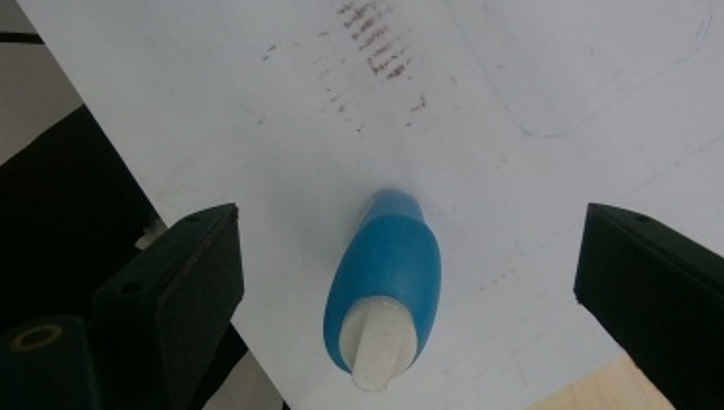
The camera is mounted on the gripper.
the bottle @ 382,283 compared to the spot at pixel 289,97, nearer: bottle @ 382,283
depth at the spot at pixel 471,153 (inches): 13.9
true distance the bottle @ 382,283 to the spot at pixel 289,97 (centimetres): 22.1
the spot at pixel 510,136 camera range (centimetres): 34.9
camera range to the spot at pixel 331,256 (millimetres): 371
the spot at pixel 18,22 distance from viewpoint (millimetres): 1036
